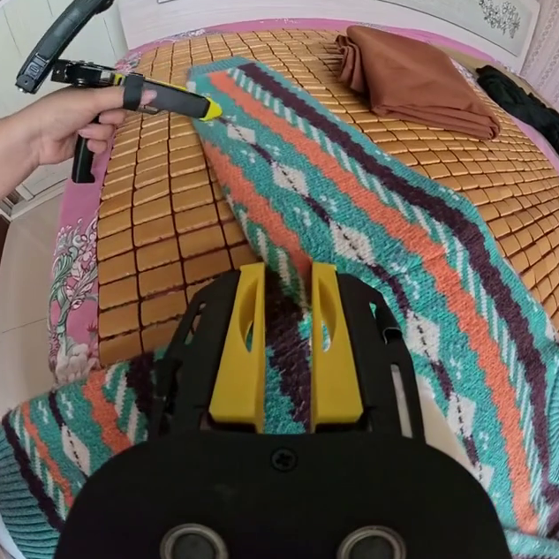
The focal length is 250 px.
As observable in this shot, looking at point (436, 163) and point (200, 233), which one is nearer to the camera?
point (200, 233)

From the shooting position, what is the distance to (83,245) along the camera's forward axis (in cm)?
19.8

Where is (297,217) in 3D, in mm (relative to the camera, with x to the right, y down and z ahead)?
(13, -47, 183)

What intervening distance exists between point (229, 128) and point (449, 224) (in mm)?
237

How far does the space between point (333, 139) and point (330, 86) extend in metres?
0.172

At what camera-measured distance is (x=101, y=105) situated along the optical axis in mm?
158

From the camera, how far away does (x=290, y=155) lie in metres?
0.214

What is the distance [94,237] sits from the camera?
0.201m

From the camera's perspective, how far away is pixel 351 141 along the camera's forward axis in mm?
228

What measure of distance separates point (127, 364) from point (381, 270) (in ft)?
0.607

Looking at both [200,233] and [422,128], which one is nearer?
[200,233]

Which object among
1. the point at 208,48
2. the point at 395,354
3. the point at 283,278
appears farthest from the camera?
the point at 208,48

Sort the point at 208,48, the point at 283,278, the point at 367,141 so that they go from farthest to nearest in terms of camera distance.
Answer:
the point at 208,48, the point at 367,141, the point at 283,278

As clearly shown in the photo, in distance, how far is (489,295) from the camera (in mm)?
168

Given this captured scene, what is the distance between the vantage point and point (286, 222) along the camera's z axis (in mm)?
181

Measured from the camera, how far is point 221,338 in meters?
0.081

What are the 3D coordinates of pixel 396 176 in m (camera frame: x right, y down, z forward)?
(0.113, -0.098, 0.209)

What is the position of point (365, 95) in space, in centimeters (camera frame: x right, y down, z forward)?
(12.7, -27.2, 29.4)

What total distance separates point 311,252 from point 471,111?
353 mm

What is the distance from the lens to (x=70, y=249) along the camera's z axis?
19.7cm

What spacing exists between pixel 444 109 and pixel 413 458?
1.323 ft

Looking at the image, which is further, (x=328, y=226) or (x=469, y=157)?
(x=469, y=157)

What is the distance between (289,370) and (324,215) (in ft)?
0.378
